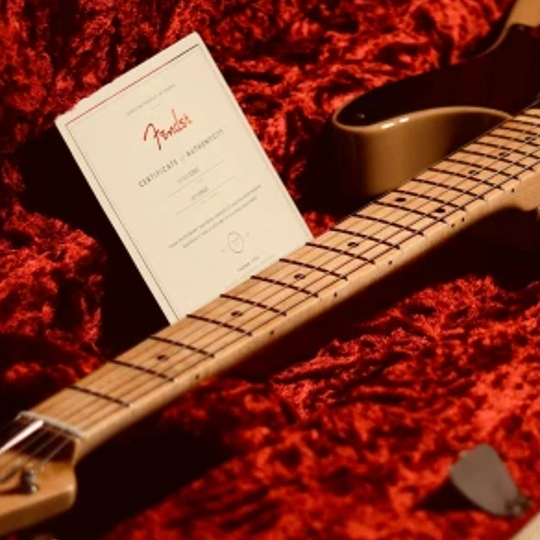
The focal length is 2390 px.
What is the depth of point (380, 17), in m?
1.80
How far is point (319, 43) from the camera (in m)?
1.76
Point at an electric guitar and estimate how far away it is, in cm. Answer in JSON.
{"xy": [479, 148], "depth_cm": 163.2}
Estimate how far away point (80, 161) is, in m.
1.56
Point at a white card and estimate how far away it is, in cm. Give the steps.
Position in the image: (182, 178)
Edges: (130, 71), (237, 282)
Size in pixels = √((237 − 130)² + (282 − 71)²) = 237 px
Real size ≈ 15.9 cm
Depth = focal length × real size / size in pixels = 2390 × 15.9 / 237 = 160.3 cm
